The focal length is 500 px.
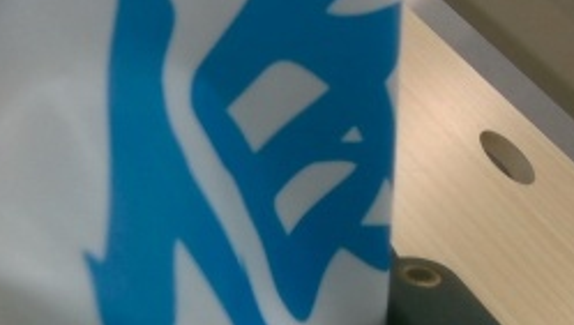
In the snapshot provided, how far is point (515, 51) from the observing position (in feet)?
4.177

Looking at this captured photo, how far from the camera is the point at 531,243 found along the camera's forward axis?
1.095 feet

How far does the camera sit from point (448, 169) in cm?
33.9

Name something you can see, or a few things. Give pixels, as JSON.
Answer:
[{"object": "white bag", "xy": [28, 116]}]

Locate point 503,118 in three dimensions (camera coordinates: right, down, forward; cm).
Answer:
(17.5, -3.6, 43.1)

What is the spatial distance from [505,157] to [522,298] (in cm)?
12.9

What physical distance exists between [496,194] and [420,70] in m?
0.117

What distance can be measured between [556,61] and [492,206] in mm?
1105

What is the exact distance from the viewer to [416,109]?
36.7cm

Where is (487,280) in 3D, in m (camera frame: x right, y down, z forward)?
(0.108, 0.064, 0.287)

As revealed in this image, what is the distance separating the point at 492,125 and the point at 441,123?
0.213ft

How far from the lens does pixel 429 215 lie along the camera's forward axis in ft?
0.974

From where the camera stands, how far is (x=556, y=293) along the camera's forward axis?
0.313 metres

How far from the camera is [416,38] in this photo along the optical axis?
1.467ft

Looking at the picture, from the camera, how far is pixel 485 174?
35.9cm
